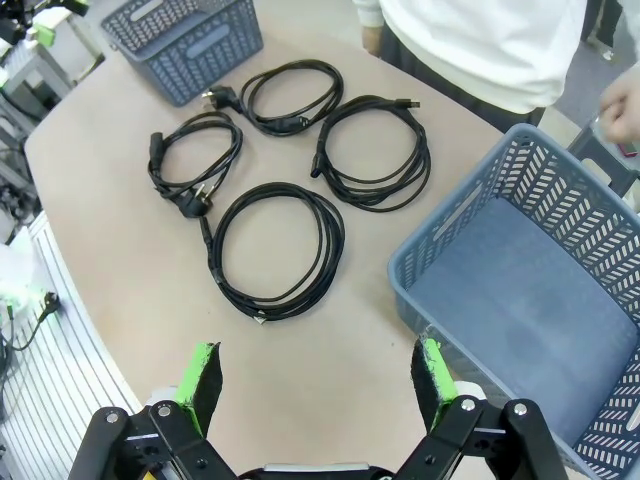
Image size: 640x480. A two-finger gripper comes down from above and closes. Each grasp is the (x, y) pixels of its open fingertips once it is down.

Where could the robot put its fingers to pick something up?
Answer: [[243, 129], [267, 114]]

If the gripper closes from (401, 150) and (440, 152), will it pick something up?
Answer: Yes

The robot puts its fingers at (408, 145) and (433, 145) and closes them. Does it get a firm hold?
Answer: Yes

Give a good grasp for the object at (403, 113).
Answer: [[408, 143], [432, 143]]

